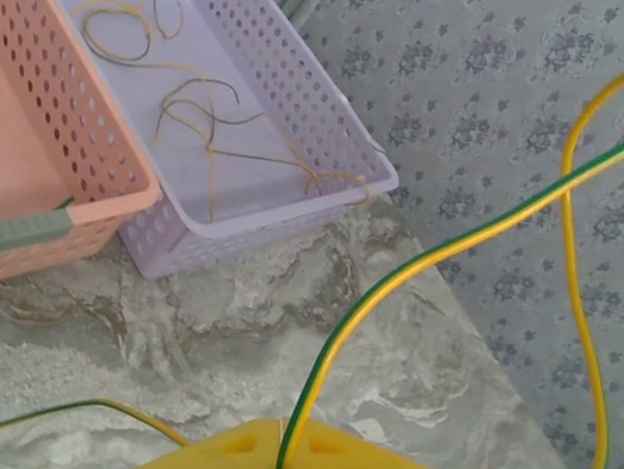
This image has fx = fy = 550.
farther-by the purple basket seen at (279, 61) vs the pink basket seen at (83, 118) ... 210 millimeters
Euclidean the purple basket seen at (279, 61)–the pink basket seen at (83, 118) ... 262 millimeters
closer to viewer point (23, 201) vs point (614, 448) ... point (23, 201)
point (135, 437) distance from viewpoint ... 319 millimeters
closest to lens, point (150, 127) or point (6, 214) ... point (6, 214)
